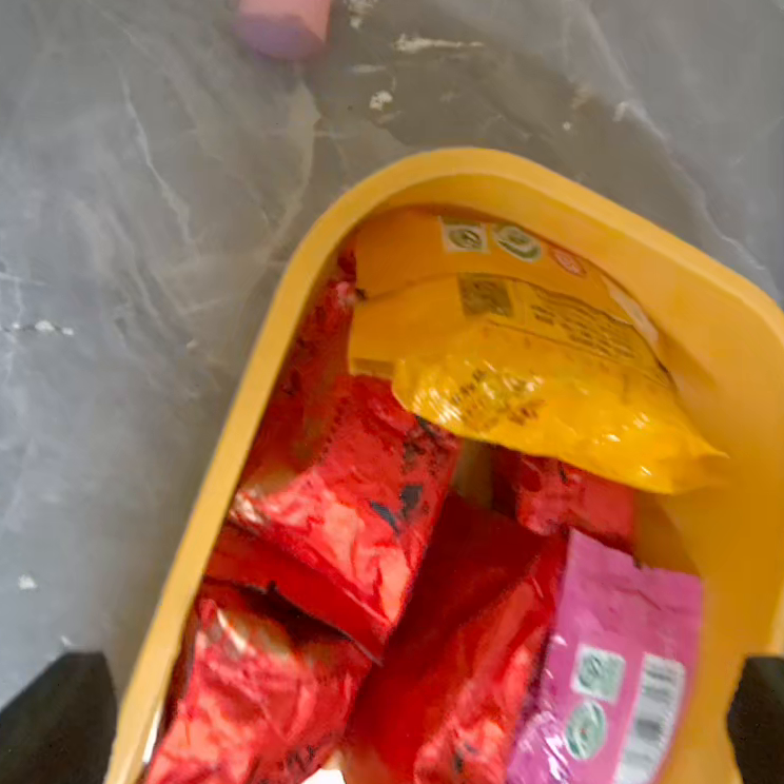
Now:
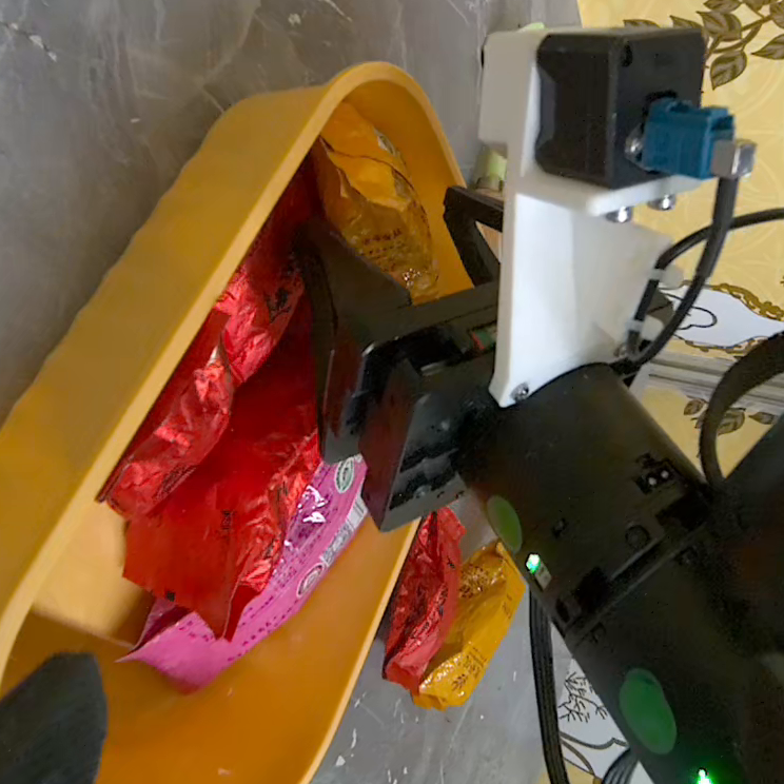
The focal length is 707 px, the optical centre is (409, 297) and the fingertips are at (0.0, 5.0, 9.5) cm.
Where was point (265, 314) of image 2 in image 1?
[382, 525]
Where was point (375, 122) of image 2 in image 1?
[484, 217]
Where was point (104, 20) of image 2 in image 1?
[114, 260]
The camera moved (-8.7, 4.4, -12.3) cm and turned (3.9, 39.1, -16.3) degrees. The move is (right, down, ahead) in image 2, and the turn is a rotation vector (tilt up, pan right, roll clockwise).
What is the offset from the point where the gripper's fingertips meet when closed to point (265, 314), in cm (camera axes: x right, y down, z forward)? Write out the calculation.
In image 1: (382, 525)
Lens distortion: small
Corrected for the turn = (382, 525) rotated by (-3.9, -39.1, 16.3) degrees = (-331, 567)
Shift in x = -331 - 265 = -596 px
Pixels from centre = -331 - 409 = -740 px
Depth = (focal length * move right - pixels from centre * move ahead) / shift = (707 * (-8.7) - (-740) * (-12.3)) / (-596) = (-6150.9 - 9102) / (-596) = -15252.9 / (-596) = 25.6 cm
Right of the camera = (x - centre x) * depth / focal length = (265 - 409) * 25.6 / 707 = -5.2 cm
Down from the camera = (y - centre y) * depth / focal length = (314 - 297) * 25.6 / 707 = 0.6 cm
From the fingertips = (right, down, depth) - fingertips = (-5.2, 0.6, 25.6) - (0.0, 5.0, 9.5) = (-5.2, -4.4, 16.1) cm
Between the fingers? no
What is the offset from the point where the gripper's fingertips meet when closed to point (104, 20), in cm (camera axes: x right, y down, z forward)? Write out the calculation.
In image 1: (114, 260)
Lens distortion: small
Corrected for the turn = (114, 260) rotated by (-3.9, -39.1, 16.3) degrees = (-832, 32)
Shift in x = -832 - 104 = -936 px
Pixels from centre = -832 - 409 = -1241 px
Depth = (focal length * move right - pixels from centre * move ahead) / shift = (707 * (-8.7) - (-1241) * (-12.3)) / (-936) = (-6150.9 - 15264.3) / (-936) = -21415.2 / (-936) = 22.9 cm
Right of the camera ≈ -9.9 cm
Down from the camera ≈ -8.4 cm
From the fingertips = (right, down, depth) - fingertips = (-9.9, -8.4, 22.9) - (0.0, 5.0, 9.5) = (-9.9, -13.4, 13.4) cm
Between the fingers? no
